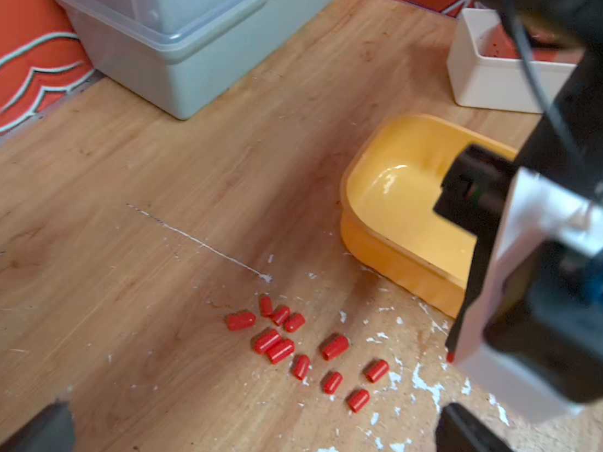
Input: Would the gripper still be short of the grey lidded box at (201,6) after advancing 0.88m in the direction it points? (Y/N)
Output: N
Input: Tell me the sideways distance I'd have to cover to line up with the grey lidded box at (201,6). Use m. No need to be exact.
Output: 0.05m to the left
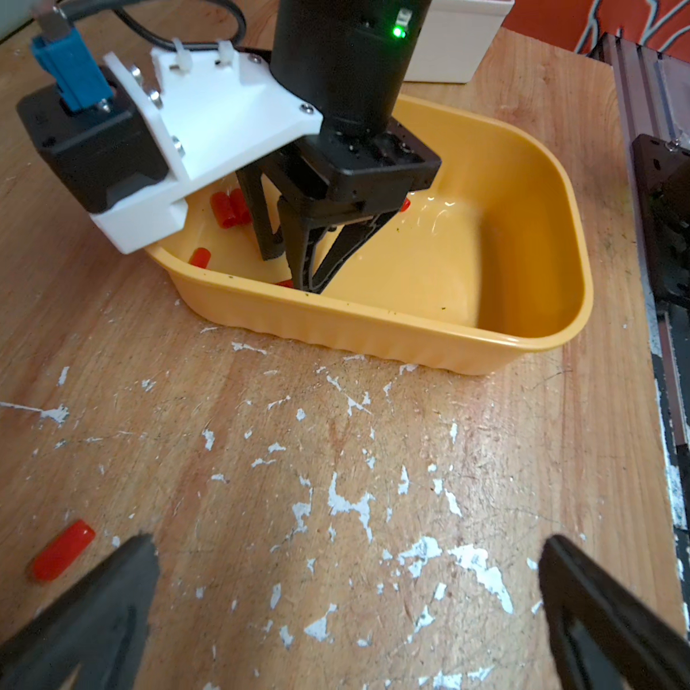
Input: Would the gripper still be short of the storage box at (380,343) after advancing 0.25m in the direction it points? (Y/N)
Output: N
Input: Tell me the sideways distance I'd have to cover to line up with the storage box at (380,343). Use m. No need to be exact.
Output: 0.02m to the right
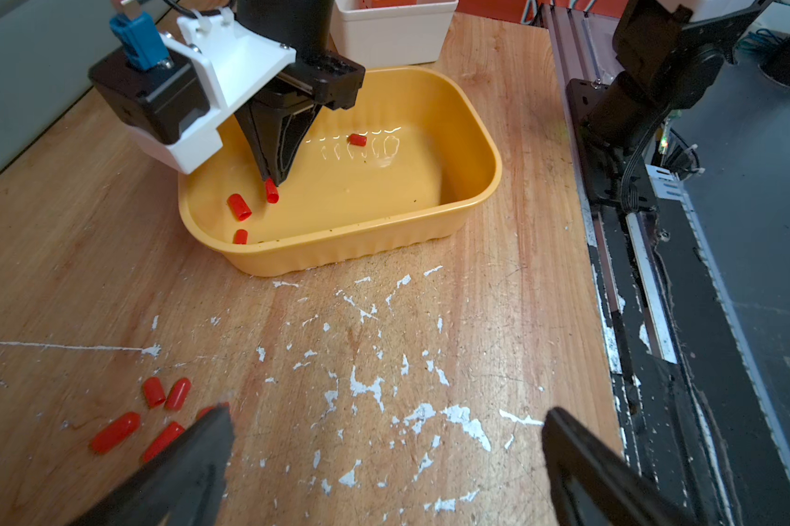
Input: Would the gripper still be short of the yellow tray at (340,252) after advancing 0.28m in the direction it points? (Y/N)
Output: N
Input: Tell me the sideways distance I'd have to cover to line up with the white dish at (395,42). Use m. No need to be exact.
Output: 0.02m to the right
